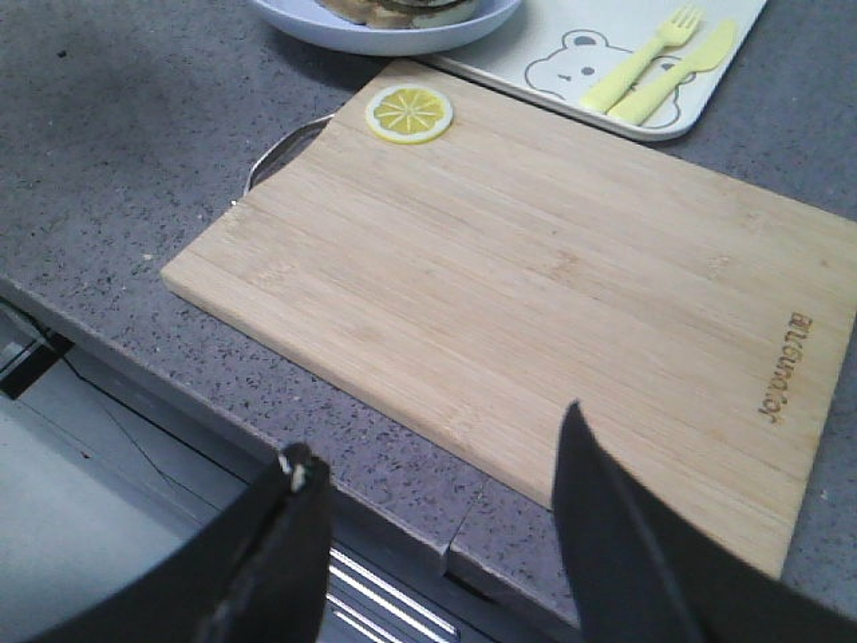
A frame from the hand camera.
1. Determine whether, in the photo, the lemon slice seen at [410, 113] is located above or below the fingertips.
above
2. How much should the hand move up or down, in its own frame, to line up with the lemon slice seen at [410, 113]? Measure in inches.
1.5 in up
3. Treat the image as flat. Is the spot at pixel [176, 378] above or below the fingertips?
above
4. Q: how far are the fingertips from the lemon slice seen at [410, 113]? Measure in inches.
14.0 in
